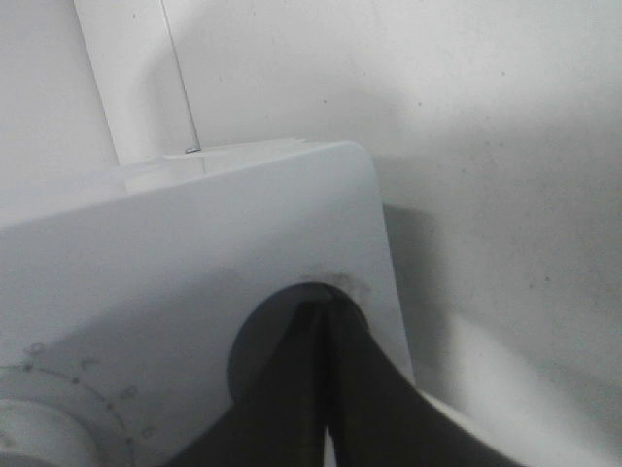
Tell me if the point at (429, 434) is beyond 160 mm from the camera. No.
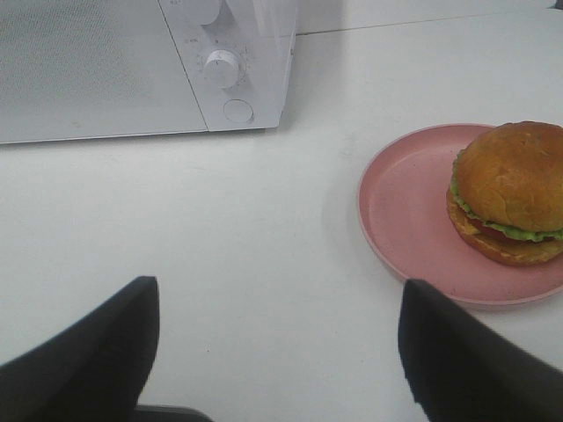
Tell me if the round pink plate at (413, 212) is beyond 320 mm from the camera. Yes.
